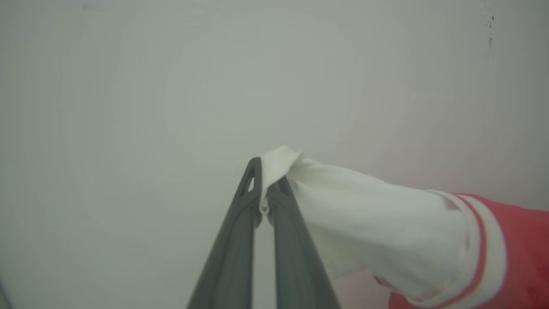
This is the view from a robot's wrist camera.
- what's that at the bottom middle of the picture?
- dark gripper fingers
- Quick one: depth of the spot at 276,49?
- 35.5cm.
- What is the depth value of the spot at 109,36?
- 33.0cm.
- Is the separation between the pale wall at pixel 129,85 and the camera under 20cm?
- No.
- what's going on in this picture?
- a dark two-fingered gripper is pinching some white fabric that leads to red fabric, in front of a plain pale background.
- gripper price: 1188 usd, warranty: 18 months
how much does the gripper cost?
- the gripper costs 1188 usd.
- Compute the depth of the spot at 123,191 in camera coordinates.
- 38.0cm.
